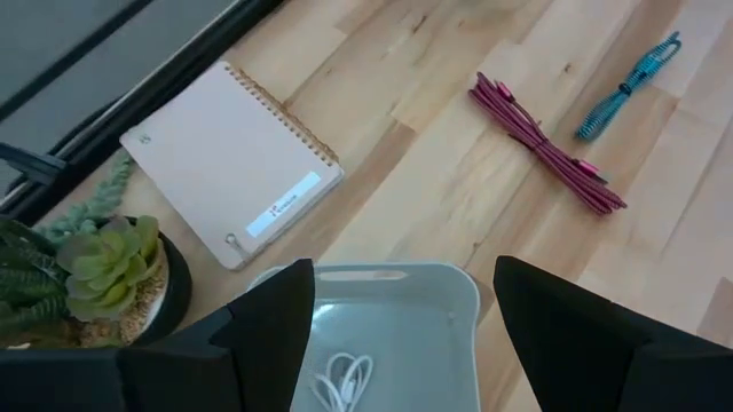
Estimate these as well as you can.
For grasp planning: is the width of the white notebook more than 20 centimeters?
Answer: no
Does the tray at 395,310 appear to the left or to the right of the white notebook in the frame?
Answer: right
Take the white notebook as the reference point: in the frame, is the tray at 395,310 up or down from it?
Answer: down
